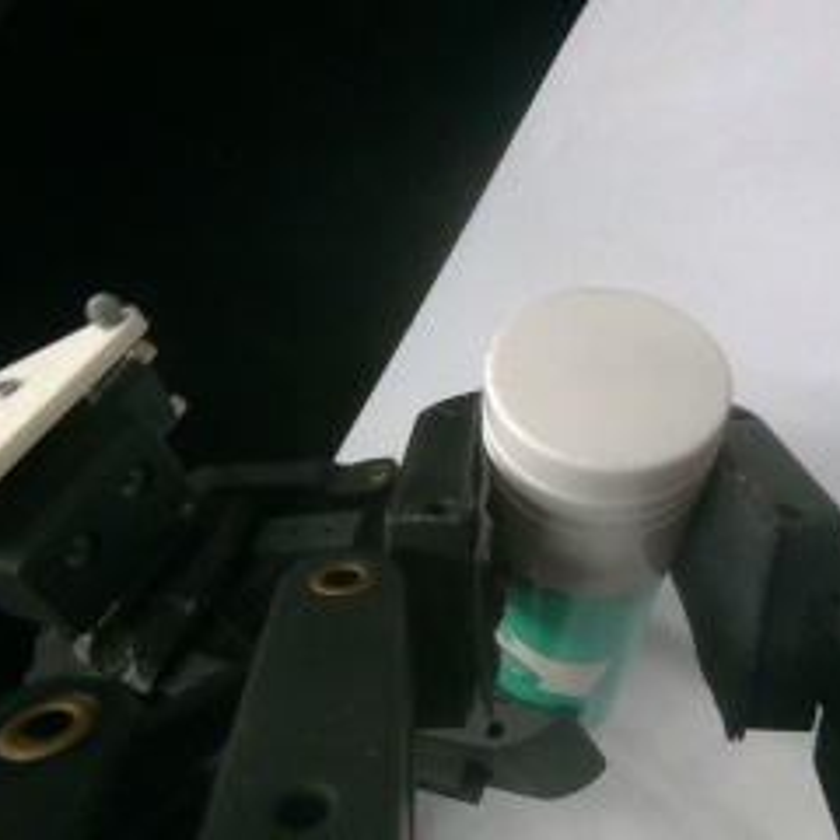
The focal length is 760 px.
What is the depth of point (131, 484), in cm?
17.1
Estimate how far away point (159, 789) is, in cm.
6.2
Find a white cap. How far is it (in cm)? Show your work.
Position in the image: (607, 369)
Edges: (484, 399), (729, 399)
Size in pixels = 729 - 484 = 245 px
Physical size ≈ 2.8 cm
Depth = focal length × physical size / size in pixels = 760 × 2.8 / 245 = 8.7 cm
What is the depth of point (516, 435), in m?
0.084
